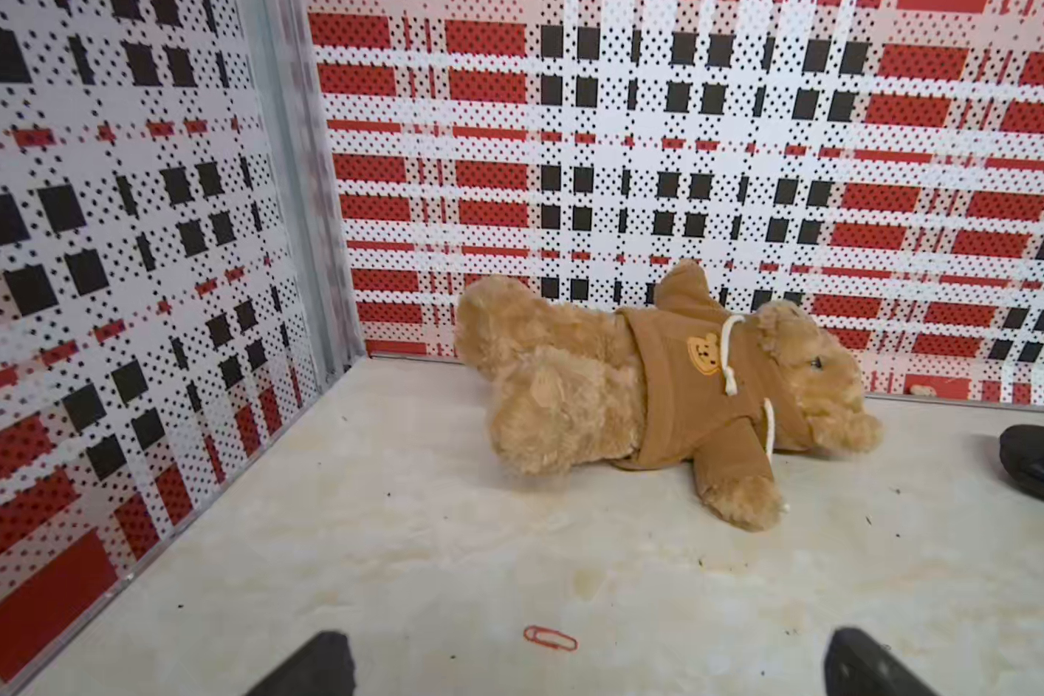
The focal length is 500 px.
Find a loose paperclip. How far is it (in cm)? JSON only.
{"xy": [549, 638], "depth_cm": 25.4}
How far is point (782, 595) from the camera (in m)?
0.283
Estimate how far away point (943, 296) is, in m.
0.507
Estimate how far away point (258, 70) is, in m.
0.410
